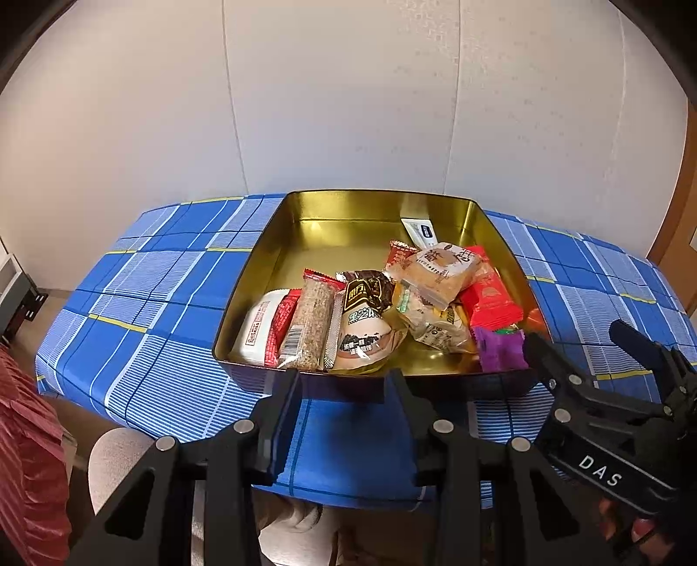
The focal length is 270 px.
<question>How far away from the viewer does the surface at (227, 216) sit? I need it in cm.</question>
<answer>Roughly 42.5 cm from the viewpoint.</answer>
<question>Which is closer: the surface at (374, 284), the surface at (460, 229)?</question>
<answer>It's the surface at (374, 284).</answer>
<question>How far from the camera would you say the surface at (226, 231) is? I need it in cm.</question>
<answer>Looks like 39.1 cm.</answer>
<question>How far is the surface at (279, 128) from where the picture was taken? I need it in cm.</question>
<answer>Close to 39.6 cm.</answer>
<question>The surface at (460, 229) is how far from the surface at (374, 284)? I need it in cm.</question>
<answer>21.4 cm or so.</answer>
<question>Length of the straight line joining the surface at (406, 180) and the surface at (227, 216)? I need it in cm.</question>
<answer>Around 33.1 cm.</answer>
